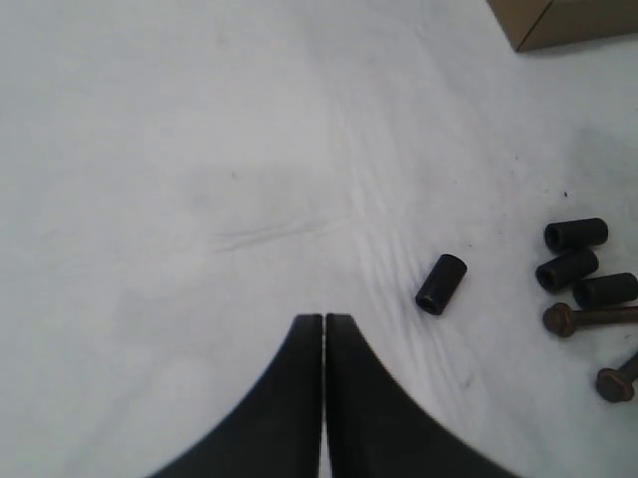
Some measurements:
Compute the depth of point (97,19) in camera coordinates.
~349 millimetres.

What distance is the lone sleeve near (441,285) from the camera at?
~285 millimetres.

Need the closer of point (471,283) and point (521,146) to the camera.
Point (471,283).

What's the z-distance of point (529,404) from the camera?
~278 millimetres.

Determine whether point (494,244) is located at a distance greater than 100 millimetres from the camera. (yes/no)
Yes.

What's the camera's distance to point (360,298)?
~290 millimetres.

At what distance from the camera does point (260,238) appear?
~298 millimetres.

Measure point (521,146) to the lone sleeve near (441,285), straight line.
~132 millimetres.

